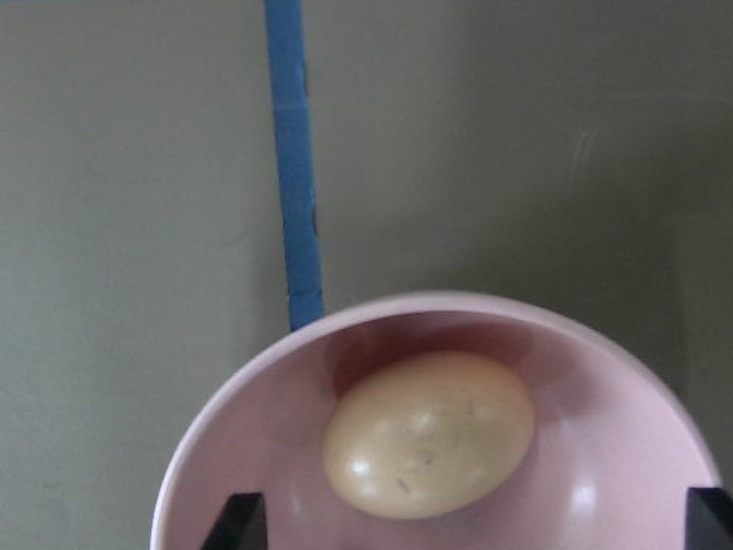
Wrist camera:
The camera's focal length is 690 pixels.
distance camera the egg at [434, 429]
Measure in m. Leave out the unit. 0.180
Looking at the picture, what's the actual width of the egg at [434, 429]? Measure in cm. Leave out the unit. 4.2
